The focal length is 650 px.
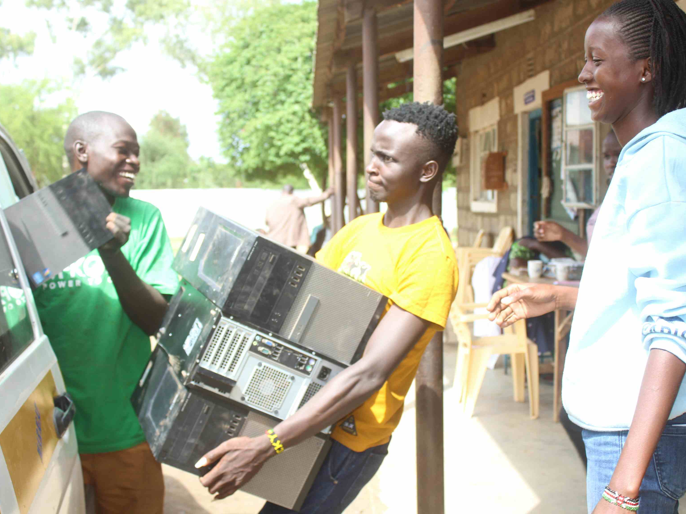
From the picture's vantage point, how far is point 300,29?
1866cm

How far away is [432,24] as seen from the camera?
2.57 metres

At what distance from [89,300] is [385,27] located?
4694 millimetres

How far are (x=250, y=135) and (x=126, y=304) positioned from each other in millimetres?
16946

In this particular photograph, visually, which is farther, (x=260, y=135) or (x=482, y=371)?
(x=260, y=135)

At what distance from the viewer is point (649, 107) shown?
1336 millimetres

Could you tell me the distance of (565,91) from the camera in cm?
577

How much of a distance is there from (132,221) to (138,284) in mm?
275

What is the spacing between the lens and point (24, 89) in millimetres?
28406

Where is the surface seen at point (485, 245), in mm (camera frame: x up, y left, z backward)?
(160, -1993, -8982)

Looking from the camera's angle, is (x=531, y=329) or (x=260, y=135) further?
(x=260, y=135)

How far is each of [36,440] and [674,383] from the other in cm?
141

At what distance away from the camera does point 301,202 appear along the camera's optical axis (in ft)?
37.0

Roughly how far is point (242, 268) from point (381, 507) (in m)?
2.34

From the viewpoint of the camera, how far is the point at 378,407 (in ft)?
6.05

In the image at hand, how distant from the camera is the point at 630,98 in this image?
4.39ft

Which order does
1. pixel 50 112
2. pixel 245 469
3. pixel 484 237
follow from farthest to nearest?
pixel 50 112 > pixel 484 237 > pixel 245 469

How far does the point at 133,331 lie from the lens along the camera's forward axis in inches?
91.1

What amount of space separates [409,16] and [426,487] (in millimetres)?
4460

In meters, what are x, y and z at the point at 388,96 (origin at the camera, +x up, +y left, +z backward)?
(2.60, -0.73, -10.46)

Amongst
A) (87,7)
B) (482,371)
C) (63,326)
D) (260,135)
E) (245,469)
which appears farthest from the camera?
(87,7)

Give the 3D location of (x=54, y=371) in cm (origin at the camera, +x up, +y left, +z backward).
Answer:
(-34, 85, -192)

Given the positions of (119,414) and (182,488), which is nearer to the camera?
(119,414)
